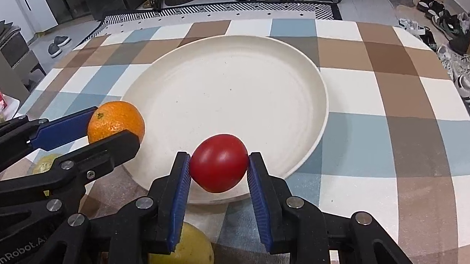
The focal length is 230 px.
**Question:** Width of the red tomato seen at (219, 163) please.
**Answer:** Approximately 0.031 metres.

